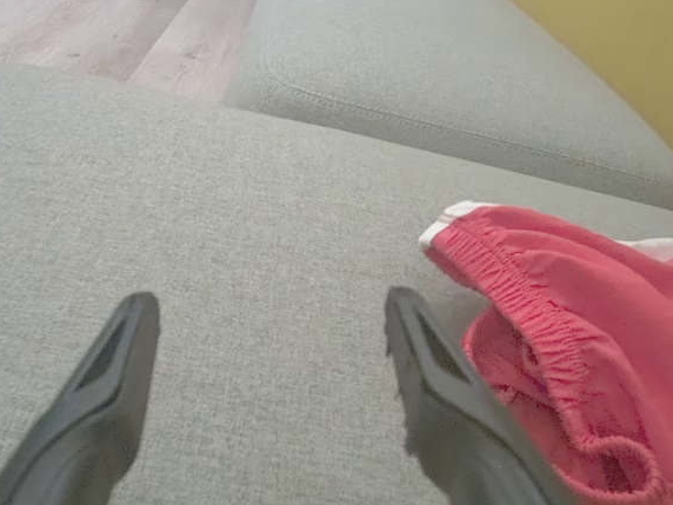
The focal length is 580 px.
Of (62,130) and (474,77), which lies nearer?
(62,130)

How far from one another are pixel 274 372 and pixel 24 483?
16.8 cm

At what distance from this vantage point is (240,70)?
70.0cm

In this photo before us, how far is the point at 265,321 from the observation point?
24.8 cm

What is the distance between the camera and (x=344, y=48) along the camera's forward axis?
0.68m

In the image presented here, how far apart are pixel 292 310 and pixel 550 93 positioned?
590mm

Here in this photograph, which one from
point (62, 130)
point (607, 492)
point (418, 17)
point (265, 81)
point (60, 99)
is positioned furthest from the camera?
point (418, 17)

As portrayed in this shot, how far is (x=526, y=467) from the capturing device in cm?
7.1

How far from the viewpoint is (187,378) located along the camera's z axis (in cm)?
21.3

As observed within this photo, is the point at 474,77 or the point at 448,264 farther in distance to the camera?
the point at 474,77

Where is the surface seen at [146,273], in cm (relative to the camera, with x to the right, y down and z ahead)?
(-8.5, 0.9, 25.1)

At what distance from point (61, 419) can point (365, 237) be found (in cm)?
25.5

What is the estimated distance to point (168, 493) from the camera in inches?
7.08

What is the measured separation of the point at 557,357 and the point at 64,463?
187 millimetres

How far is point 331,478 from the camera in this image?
0.656 feet

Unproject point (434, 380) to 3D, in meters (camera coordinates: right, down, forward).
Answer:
(0.014, 0.018, 0.083)

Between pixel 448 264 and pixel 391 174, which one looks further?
pixel 391 174

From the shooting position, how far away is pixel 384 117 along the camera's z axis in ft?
2.04

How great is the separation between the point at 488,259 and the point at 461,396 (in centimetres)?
16.0

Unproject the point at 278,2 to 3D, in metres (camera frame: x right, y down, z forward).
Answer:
(-0.087, -0.370, 0.848)

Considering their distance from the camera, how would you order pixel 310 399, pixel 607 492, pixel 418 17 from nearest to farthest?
pixel 607 492
pixel 310 399
pixel 418 17

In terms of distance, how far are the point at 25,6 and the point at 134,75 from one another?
0.48m

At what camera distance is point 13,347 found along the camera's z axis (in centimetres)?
20.3
